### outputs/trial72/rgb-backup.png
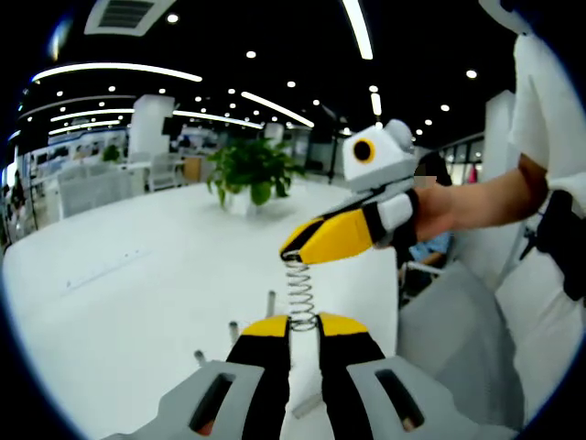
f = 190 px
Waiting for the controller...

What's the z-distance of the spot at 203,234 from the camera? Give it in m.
0.531 metres
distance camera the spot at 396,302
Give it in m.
0.361 metres
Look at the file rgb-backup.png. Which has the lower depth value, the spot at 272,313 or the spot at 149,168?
the spot at 272,313
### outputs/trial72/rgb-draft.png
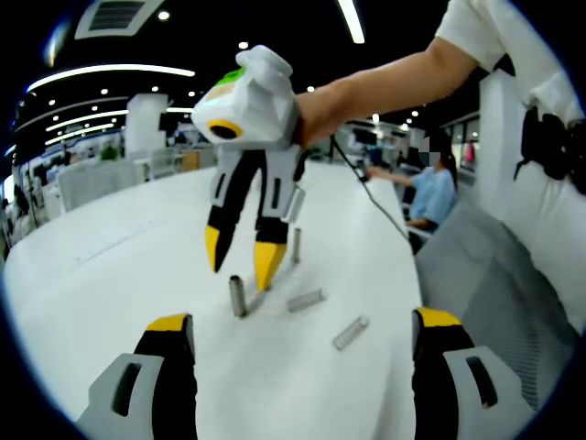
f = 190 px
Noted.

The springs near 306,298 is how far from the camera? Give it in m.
0.235 metres
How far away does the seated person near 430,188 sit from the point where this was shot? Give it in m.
0.917 metres
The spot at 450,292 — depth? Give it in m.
0.217 metres
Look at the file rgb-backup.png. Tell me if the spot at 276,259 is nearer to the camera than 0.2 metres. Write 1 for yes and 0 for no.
0
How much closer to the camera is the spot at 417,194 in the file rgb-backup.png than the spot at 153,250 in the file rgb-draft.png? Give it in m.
0.137 metres
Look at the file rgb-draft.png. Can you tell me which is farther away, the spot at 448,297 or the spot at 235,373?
the spot at 448,297
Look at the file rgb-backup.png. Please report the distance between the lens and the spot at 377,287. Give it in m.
0.410 metres
